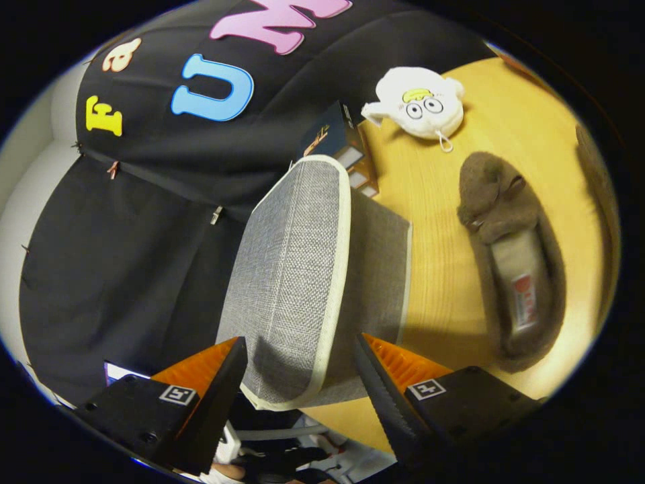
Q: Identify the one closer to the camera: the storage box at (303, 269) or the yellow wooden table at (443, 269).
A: The storage box, by the look of it.
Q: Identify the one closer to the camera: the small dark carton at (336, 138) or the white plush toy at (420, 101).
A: The white plush toy, by the look of it.
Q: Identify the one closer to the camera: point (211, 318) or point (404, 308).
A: Point (404, 308), by the look of it.
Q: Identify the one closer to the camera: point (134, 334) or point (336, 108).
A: Point (336, 108), by the look of it.
